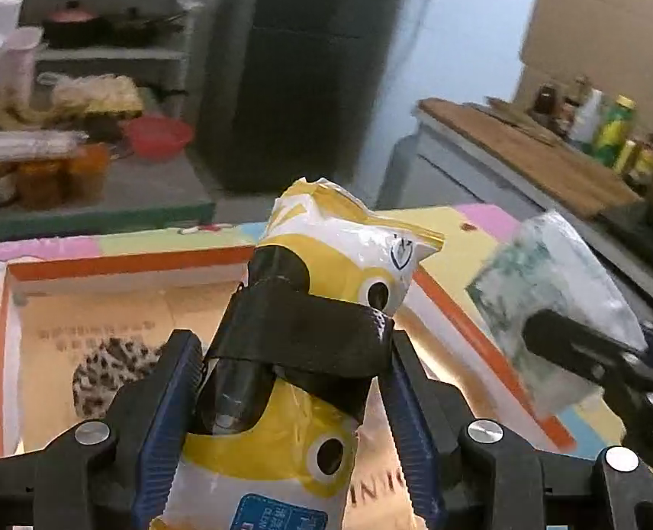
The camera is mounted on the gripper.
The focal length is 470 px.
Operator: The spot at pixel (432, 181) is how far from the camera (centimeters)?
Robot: 126.8 cm
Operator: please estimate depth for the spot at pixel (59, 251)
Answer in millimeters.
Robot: 326 mm
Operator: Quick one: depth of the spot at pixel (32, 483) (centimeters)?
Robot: 6.5 cm
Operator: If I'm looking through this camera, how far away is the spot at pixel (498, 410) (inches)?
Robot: 11.7 in
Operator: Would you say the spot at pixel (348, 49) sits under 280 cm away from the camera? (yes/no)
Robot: yes
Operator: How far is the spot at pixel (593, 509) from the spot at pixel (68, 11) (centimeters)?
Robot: 209.2 cm
